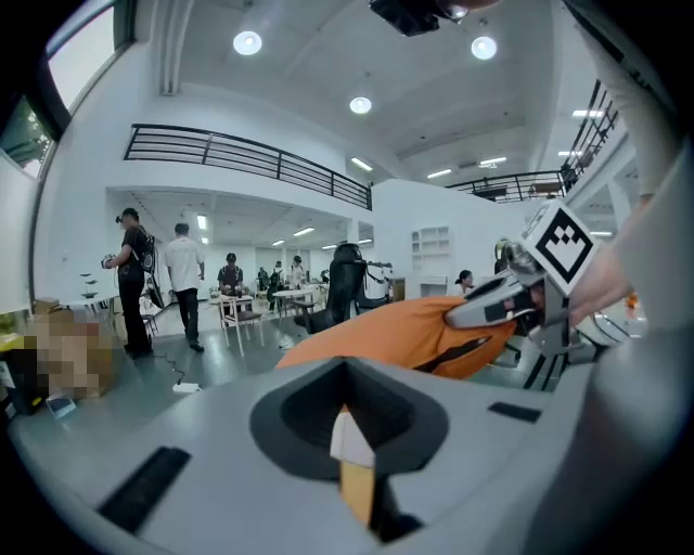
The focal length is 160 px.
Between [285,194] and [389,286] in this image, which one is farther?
[389,286]

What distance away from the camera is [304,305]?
1332 mm

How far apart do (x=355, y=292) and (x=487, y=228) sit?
11.228ft

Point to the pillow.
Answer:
(396, 331)

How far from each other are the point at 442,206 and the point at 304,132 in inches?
155.77

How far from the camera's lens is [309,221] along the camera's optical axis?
4676 mm

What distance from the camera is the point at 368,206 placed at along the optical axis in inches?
198.03

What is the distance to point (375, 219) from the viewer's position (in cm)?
479.3

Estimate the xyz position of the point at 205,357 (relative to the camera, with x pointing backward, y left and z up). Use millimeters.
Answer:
(-1408, 1618, -910)

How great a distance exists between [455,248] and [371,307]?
2.329 meters

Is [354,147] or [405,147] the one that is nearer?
[354,147]

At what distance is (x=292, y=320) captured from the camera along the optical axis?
2929 millimetres

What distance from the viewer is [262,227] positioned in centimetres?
466.7

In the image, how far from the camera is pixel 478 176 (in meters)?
5.888

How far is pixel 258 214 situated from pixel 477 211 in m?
5.154

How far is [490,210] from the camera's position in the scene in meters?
2.684

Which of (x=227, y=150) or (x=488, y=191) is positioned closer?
(x=227, y=150)

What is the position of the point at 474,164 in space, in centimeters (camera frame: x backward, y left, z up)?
(-526.9, -565.0, 506.2)
